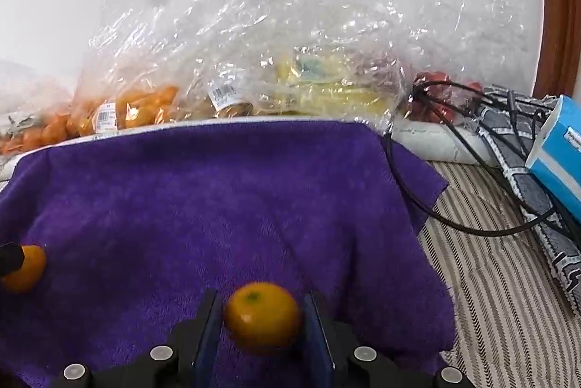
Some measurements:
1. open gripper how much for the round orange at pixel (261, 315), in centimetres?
Best guess: 2.9 centimetres.
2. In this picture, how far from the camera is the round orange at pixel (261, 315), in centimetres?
10.7 centimetres.
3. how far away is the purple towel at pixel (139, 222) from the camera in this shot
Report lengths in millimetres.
I'd say 200 millimetres.
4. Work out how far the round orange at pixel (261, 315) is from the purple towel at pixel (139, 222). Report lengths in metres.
approx 0.134 metres
